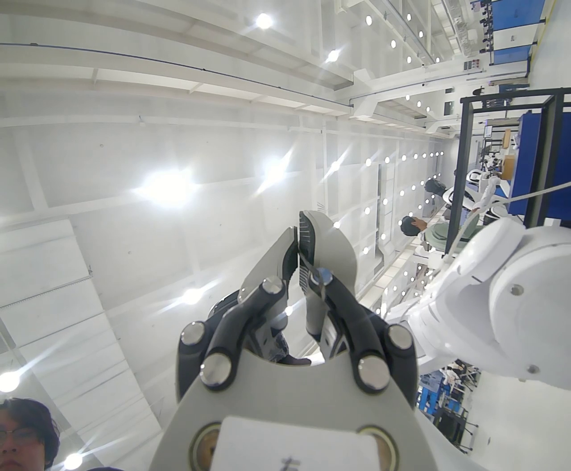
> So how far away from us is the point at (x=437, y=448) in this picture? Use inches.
13.4 in
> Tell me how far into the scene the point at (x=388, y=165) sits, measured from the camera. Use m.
6.320 m
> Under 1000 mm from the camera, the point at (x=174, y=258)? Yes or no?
No
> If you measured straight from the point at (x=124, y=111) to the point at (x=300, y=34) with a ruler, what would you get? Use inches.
117.6 in
